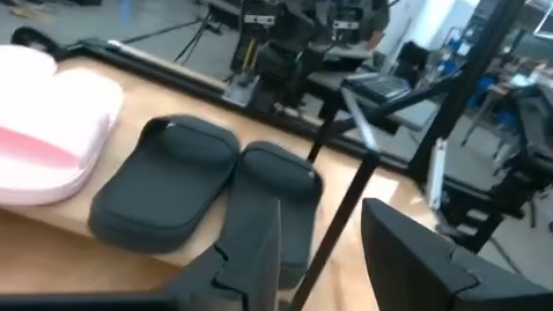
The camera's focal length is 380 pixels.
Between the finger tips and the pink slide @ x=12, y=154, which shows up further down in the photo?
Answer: the finger tips
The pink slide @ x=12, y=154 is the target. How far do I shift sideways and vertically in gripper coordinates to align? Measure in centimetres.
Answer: left 21.3cm, down 3.8cm
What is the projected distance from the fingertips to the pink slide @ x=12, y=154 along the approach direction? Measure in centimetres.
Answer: 15.5cm
